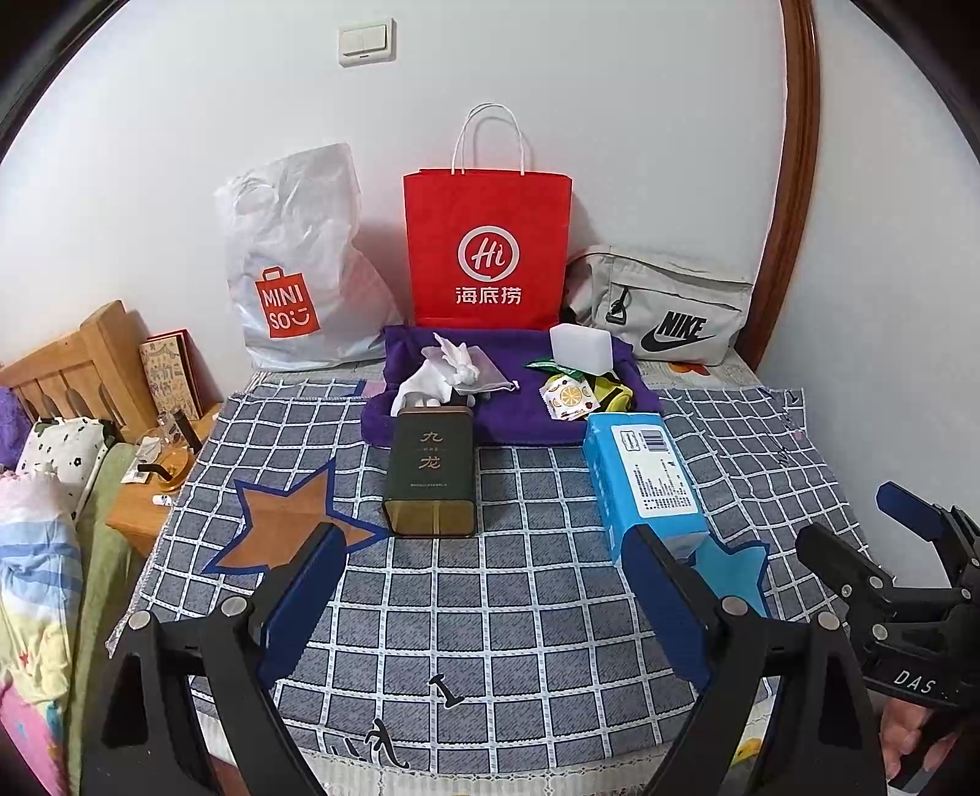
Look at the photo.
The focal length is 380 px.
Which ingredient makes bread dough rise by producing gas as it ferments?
Yeast
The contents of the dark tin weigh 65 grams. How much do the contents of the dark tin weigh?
The contents of the dark tin weigh 65 grams.
Between the Miniso plastic bag at (293, 270) and the blue tissue pack at (644, 484), what's closest to the camera?
the blue tissue pack
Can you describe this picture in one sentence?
A gripper reaches over a table with a checked cloth, where a dark tin, a blue pack and a purple cloth holding small items sit in front of several bags against a white wall.
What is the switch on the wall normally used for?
It is normally used to turn lights on and off.
Does the white block at (581, 349) have a width larger than 4 inches?
nope
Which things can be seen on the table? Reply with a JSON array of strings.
["white plastic bag", "red paper bag", "grey bag", "purple cloth", "dark tin", "blue pack", "checked tablecloth"]
